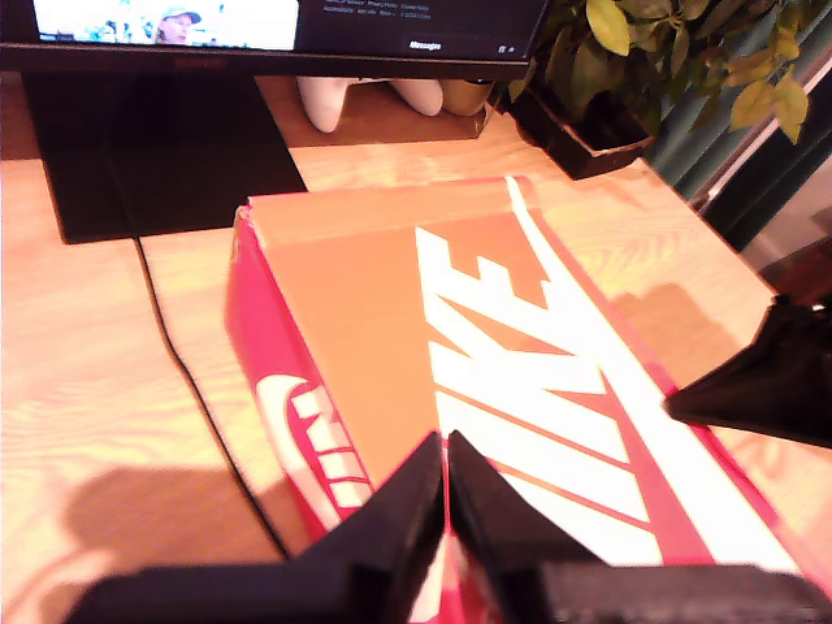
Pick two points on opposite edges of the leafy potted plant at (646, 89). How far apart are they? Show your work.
Actual size ≈ 29.6 cm
Edges: (508, 89), (801, 89)
Size in the image = 801 - 508 = 293 px
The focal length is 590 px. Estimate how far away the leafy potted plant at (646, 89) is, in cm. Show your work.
Depth = focal length × actual size / size in the image = 590 × 29.6 / 293 = 59.6 cm
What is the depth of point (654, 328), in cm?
56.4
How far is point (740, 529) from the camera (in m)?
0.32
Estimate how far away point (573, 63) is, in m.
0.56
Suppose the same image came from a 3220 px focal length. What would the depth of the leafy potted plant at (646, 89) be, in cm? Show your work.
Depth = focal length × actual size / size in the image = 3220 × 29.6 / 293 = 325.3 cm
